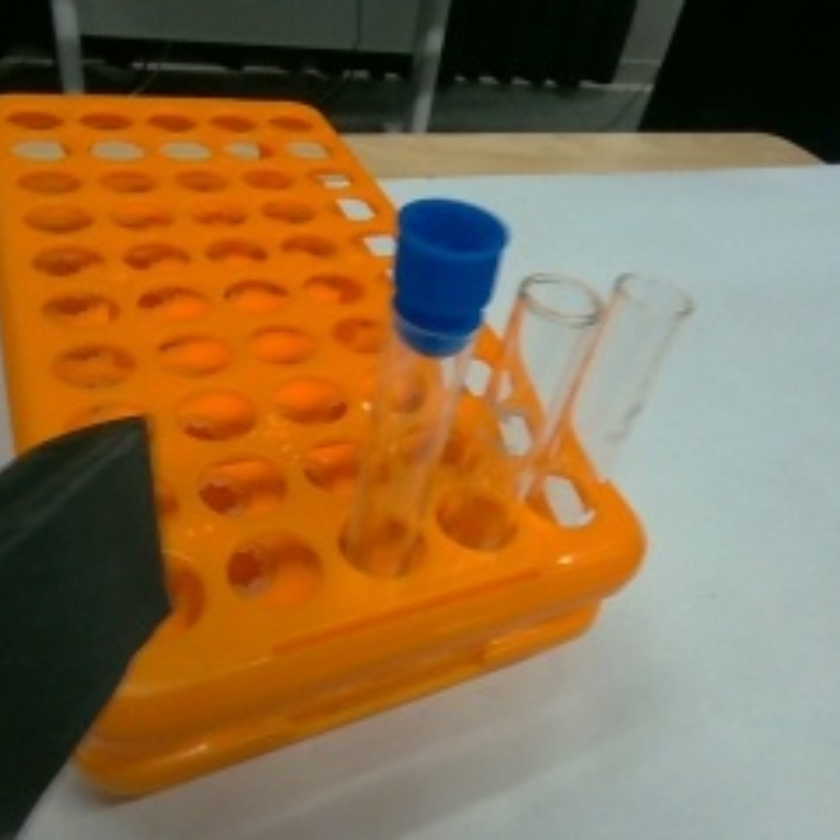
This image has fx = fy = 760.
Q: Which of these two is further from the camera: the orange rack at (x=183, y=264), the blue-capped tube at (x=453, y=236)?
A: That's the orange rack.
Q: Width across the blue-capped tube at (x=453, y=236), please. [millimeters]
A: Somewhere near 14 mm.
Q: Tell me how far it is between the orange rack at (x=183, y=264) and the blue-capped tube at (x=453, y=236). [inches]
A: Around 5.4 in.
